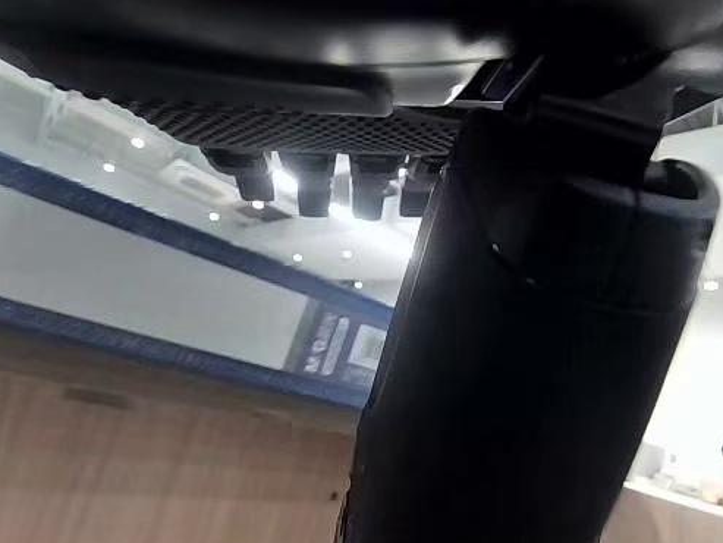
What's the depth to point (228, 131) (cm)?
8.5 cm
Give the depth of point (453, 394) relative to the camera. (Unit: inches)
2.0 in
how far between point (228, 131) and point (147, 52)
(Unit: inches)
1.4 in
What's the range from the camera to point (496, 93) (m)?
0.051 m
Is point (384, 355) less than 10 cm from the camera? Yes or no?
yes
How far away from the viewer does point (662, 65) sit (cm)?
4.5 cm
